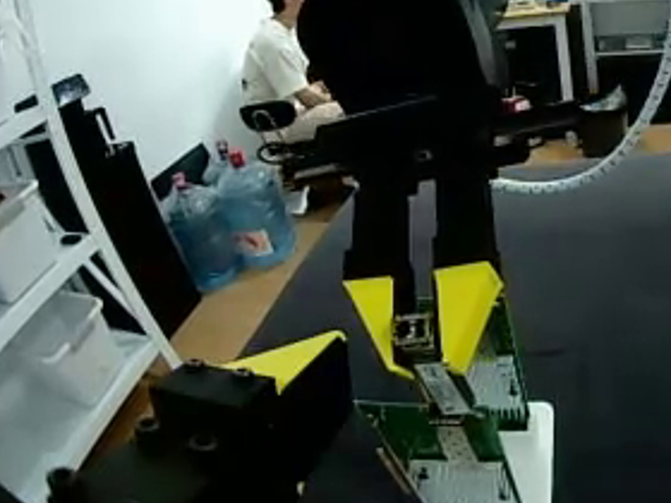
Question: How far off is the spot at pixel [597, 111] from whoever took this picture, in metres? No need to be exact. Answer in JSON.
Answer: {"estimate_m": 1.89}

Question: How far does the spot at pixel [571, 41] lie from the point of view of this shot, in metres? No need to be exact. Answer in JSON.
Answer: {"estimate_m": 2.17}

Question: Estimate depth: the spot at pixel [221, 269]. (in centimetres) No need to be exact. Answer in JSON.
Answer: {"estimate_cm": 220}

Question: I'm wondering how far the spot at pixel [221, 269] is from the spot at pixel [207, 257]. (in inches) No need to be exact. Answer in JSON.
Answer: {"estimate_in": 3}

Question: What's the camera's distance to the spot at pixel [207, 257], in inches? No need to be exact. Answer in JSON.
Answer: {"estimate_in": 85}

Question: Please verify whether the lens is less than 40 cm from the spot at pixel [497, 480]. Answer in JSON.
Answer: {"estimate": true}

